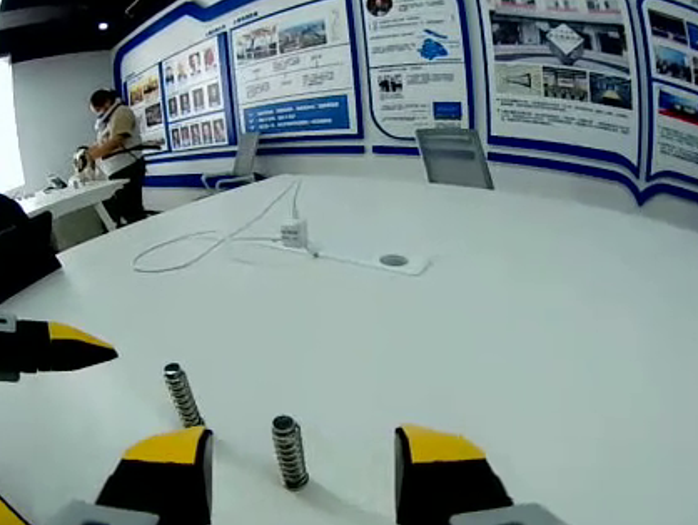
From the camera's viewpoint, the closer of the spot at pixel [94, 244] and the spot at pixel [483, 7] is the spot at pixel [94, 244].
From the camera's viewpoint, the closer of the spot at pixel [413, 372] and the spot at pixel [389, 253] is the spot at pixel [413, 372].
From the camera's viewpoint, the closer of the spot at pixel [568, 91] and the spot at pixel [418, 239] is the spot at pixel [418, 239].
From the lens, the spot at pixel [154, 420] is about 22.0 centimeters away.
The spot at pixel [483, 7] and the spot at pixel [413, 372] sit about 213.1 centimeters from each other.
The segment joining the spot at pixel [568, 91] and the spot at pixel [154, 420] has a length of 217.7 centimeters.
